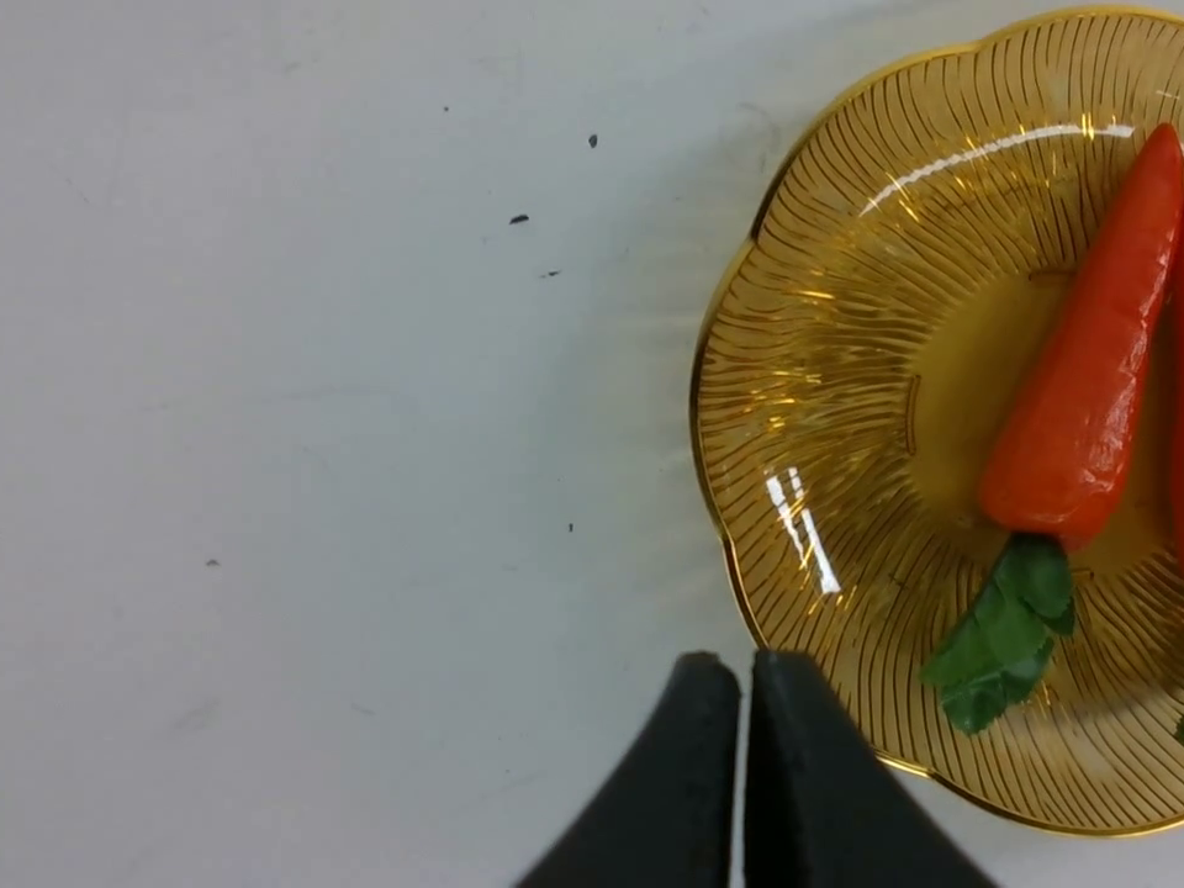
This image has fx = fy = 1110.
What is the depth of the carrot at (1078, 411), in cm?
35.4
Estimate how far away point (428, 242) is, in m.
0.376
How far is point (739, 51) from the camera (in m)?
0.385
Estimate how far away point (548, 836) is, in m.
0.367
